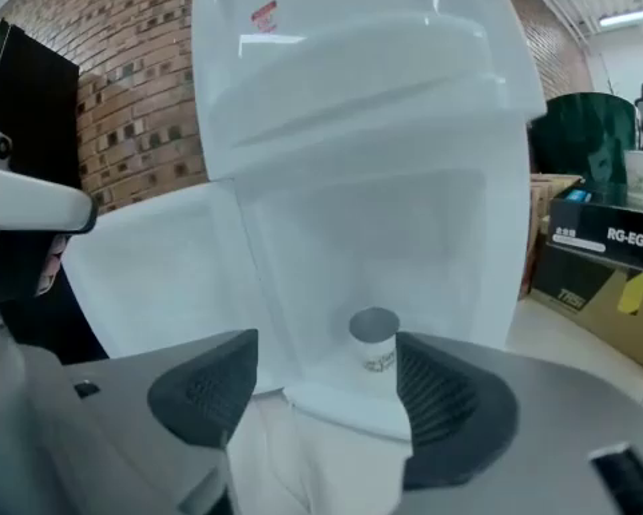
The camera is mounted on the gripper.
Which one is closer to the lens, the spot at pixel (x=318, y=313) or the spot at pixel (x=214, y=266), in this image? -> the spot at pixel (x=214, y=266)
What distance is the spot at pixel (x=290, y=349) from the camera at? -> approximately 30.7 cm
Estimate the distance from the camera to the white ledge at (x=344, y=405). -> approximately 27.9 cm
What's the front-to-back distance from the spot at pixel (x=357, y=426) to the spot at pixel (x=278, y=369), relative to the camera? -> approximately 5.4 cm
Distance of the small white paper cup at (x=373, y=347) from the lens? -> approximately 25.9 cm
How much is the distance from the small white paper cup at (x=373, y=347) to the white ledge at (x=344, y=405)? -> approximately 11.8 cm
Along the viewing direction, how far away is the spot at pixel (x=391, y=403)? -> approximately 25.7 cm
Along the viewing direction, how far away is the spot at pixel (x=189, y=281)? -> approximately 24.5 cm
